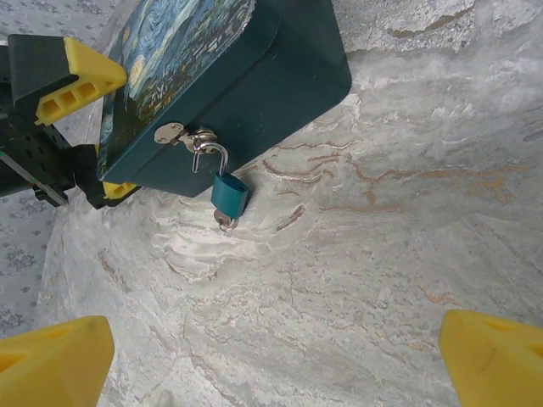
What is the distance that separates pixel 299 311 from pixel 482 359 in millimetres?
108

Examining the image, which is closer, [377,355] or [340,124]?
[377,355]

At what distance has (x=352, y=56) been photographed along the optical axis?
18.5cm

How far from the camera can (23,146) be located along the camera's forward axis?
0.225m

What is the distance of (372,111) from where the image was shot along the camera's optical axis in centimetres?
16.9

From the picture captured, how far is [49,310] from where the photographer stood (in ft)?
1.766

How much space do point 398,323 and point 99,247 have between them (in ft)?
1.307

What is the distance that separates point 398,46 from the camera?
6.51 inches

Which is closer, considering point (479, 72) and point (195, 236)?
point (479, 72)

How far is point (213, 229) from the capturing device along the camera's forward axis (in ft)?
0.819

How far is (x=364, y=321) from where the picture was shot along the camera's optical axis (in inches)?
5.90

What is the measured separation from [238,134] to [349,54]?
78mm

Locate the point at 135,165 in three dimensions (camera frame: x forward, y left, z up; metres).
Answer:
(0.208, 0.087, 0.024)

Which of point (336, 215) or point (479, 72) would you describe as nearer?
point (479, 72)

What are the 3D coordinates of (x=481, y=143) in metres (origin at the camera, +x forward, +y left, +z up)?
(0.129, -0.082, 0.024)

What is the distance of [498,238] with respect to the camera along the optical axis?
11.9 cm

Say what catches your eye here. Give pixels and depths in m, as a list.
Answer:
- padlock (230, 193): 0.210 m
- marble table (356, 280): 0.157 m
- small silver clasp (174, 133): 0.182 m
- painted box (254, 85): 0.161 m
- key (225, 222): 0.235 m
